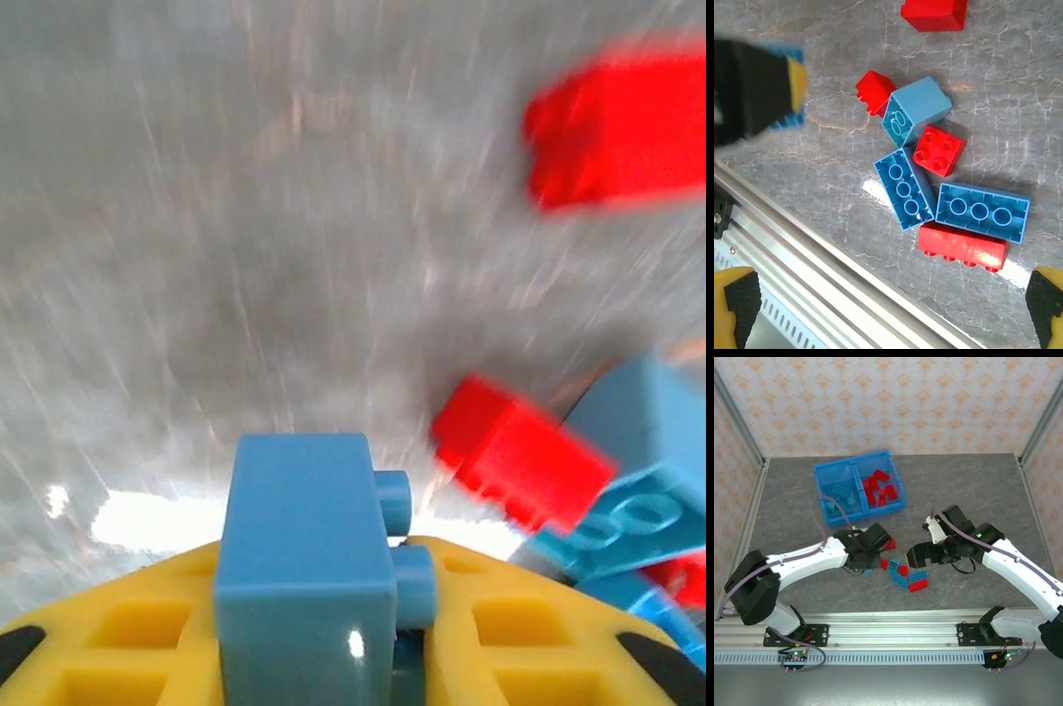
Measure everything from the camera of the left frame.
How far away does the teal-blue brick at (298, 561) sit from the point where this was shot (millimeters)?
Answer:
Around 66 mm.
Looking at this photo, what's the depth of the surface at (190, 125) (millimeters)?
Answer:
Around 140 mm.
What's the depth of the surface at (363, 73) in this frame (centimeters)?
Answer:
Around 14.5 cm.
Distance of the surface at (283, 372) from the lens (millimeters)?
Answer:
Around 153 mm.
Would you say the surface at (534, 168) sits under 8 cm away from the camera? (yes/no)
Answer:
No.
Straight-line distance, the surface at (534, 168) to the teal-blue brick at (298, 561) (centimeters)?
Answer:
Around 12.5 cm.
